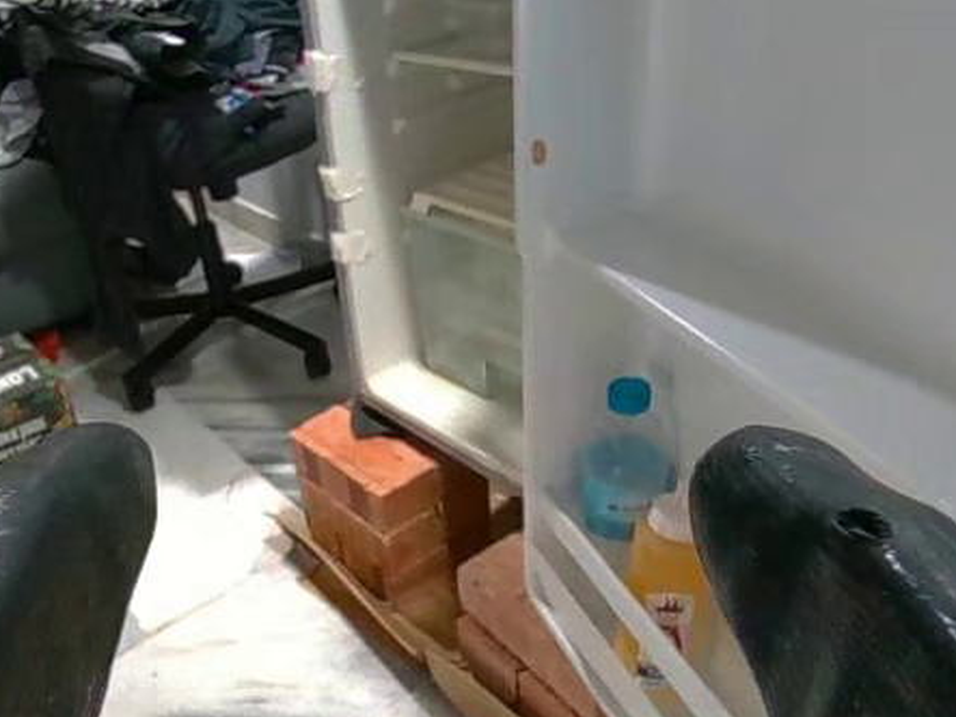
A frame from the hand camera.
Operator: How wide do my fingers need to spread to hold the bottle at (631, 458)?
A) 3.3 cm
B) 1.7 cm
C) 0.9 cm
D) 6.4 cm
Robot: D
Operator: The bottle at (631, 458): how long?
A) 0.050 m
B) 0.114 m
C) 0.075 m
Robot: B
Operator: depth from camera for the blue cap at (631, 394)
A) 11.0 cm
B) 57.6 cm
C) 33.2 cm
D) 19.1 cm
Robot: B
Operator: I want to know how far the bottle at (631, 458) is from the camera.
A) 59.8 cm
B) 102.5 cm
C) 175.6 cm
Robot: A
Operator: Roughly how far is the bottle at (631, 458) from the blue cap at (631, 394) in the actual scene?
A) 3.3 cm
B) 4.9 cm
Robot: B
